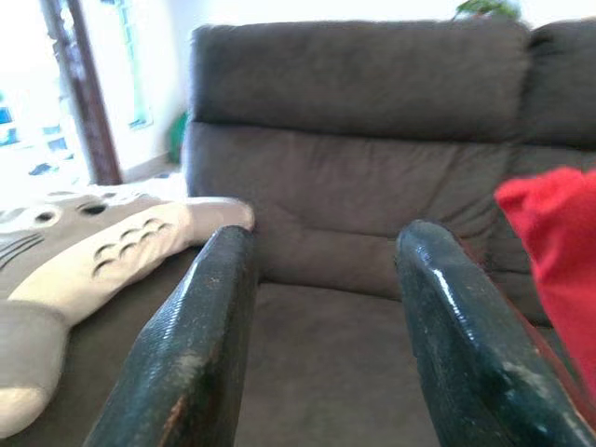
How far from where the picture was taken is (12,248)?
47.8cm

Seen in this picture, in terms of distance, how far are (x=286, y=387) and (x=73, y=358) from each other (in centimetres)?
27.6

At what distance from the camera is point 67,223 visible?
0.530 m

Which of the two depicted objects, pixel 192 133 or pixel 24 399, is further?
pixel 192 133

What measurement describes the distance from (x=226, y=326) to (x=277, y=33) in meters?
0.804

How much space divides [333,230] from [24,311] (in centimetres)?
51.7

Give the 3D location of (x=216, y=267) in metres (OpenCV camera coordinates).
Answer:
(-0.017, 0.009, 0.073)

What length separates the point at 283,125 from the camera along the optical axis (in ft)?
2.619

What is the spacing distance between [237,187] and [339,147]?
23.0 cm

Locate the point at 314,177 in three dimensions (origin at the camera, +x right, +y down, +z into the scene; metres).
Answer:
(0.023, -0.089, 0.774)

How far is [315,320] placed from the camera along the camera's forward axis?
68.4 centimetres

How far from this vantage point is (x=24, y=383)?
34.6cm

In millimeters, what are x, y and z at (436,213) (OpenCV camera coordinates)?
(252, -13, 718)

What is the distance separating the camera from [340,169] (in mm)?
762

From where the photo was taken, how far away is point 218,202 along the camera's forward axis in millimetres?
756

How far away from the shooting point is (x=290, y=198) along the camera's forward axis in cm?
78.2

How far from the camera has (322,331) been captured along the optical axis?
2.124 feet

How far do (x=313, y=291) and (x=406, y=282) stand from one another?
70.1 centimetres

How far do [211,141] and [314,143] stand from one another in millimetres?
231

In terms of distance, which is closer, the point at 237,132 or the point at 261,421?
the point at 261,421

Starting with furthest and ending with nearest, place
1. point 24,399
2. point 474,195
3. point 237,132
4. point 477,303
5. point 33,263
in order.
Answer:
point 237,132
point 474,195
point 33,263
point 24,399
point 477,303

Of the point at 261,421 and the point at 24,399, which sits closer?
the point at 24,399

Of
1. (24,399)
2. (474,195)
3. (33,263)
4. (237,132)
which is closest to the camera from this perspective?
(24,399)
